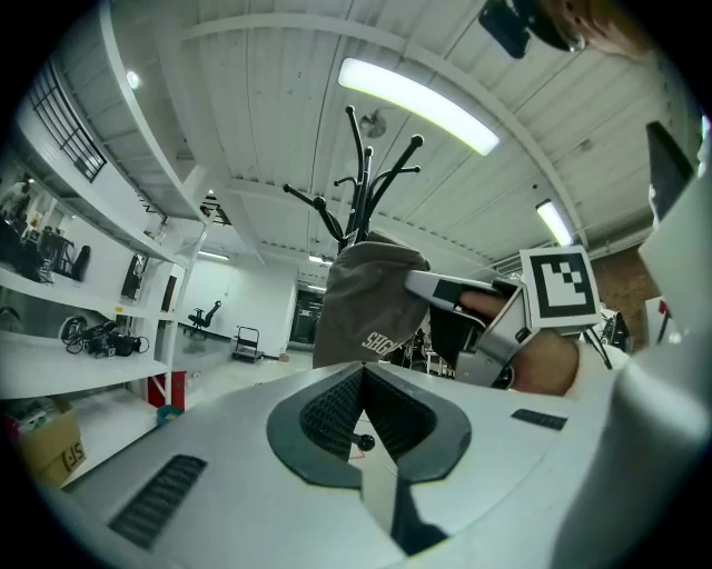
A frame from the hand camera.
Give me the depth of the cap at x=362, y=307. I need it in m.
0.207
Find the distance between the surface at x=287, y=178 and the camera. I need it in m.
1.847
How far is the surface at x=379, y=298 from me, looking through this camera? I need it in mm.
205
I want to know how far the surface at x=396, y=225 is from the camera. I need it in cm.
239.7
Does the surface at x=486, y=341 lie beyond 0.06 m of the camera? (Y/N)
Y
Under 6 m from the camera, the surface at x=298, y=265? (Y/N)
Y
